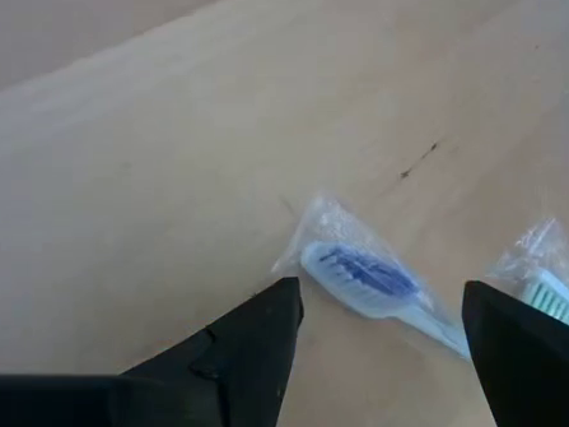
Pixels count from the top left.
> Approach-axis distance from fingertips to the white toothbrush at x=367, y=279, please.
0.4 inches forward.
